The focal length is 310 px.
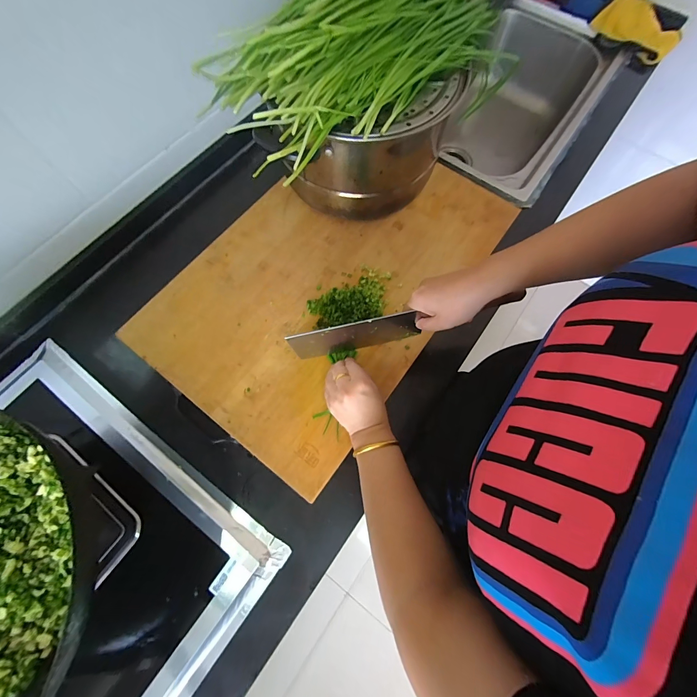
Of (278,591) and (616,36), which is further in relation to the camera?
(616,36)

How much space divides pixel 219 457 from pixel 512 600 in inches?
15.35

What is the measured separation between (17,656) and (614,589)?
488mm

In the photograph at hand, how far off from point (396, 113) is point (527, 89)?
30.43 inches

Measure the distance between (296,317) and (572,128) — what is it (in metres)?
0.70

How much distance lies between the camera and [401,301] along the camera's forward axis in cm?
49.8

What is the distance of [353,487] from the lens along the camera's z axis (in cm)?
42.9

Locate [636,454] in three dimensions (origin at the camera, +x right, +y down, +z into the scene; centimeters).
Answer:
(13.2, 4.9, 14.4)

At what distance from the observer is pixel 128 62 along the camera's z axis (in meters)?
0.45

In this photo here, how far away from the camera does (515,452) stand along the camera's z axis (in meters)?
0.18

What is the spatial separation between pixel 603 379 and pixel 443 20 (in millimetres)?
484

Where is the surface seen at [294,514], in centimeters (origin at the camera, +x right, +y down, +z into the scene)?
(-7.1, 22.1, 41.7)

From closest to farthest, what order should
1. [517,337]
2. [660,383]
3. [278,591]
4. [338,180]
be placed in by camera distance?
1. [660,383]
2. [278,591]
3. [338,180]
4. [517,337]

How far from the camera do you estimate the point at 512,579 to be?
155 millimetres

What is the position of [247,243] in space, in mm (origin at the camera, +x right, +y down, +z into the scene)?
(-172, -179, 535)

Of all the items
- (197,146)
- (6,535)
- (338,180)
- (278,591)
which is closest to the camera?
(6,535)

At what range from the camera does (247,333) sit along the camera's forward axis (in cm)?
48.4

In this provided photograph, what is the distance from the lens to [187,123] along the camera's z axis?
529mm

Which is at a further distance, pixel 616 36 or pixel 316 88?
pixel 616 36

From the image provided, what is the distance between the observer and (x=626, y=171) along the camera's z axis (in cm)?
104.8

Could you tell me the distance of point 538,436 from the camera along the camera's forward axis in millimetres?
176

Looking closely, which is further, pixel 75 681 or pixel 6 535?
pixel 75 681

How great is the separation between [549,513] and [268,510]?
0.36 metres
